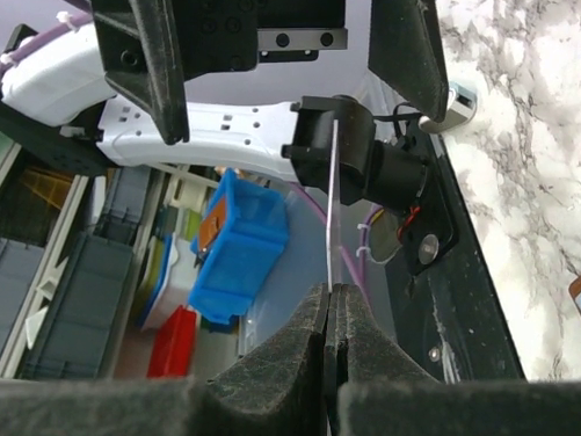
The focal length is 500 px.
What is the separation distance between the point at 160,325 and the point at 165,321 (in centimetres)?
3.6

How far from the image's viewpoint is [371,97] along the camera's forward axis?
712mm

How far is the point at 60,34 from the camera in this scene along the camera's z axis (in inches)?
16.37

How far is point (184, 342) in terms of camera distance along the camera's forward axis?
2.112 meters

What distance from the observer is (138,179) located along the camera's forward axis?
2.635 meters

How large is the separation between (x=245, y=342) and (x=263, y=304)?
9.2 centimetres

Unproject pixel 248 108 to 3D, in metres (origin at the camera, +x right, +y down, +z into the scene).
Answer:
(-0.038, -0.103, 0.487)

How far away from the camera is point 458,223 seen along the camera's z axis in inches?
17.78

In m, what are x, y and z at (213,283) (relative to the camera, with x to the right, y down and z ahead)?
(-0.129, 0.114, 0.893)

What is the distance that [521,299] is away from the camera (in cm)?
35.3

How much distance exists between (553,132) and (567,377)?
0.614ft

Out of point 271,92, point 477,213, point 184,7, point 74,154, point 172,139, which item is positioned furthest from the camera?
point 271,92

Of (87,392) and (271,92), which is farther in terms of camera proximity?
(271,92)

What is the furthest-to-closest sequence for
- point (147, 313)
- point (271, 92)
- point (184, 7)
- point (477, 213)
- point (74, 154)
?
point (147, 313) → point (271, 92) → point (74, 154) → point (477, 213) → point (184, 7)

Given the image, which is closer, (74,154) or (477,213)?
(477,213)

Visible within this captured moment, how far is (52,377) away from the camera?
1.783 meters

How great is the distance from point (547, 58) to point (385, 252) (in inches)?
10.03

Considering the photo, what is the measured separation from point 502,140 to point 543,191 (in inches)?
3.11

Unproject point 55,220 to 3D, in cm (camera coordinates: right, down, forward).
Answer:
(-104.0, 1.6, 240.2)

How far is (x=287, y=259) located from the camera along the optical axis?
849 millimetres

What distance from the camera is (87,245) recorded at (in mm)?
2182

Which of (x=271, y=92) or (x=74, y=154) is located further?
(x=271, y=92)

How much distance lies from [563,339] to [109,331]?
6.149 feet
